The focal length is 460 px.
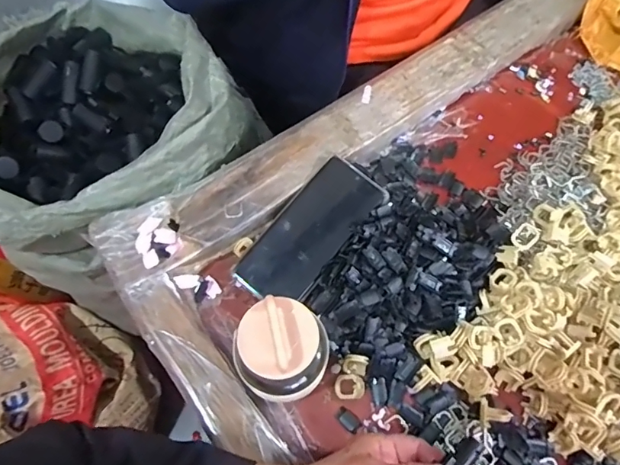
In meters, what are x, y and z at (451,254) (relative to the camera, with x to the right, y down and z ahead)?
(0.138, 0.021, 0.449)

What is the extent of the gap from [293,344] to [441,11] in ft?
1.812

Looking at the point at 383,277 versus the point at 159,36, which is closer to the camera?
the point at 383,277

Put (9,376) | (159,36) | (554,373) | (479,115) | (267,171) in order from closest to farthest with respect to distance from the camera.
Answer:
(554,373)
(267,171)
(479,115)
(159,36)
(9,376)

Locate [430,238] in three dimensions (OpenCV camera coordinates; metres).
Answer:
(0.118, 0.006, 0.453)

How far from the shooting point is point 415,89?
533 millimetres

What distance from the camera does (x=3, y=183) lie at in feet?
2.085

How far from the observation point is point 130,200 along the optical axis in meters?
0.530

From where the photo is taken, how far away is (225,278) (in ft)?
1.561

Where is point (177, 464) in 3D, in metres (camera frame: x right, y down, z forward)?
(-0.097, 0.169, 0.337)

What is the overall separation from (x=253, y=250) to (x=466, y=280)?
0.694 feet

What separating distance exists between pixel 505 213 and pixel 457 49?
0.210m

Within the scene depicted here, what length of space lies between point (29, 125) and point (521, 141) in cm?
69.5

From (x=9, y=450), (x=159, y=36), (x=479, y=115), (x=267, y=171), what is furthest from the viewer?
(x=159, y=36)

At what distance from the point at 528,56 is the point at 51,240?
2.145 feet

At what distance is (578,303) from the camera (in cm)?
41.9

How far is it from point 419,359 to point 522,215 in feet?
0.626

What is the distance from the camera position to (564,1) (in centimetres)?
59.5

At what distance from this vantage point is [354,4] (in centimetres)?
56.2

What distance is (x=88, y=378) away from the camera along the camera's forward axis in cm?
79.5

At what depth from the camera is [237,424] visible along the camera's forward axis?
1.314 ft

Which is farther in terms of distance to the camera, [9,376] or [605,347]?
[9,376]
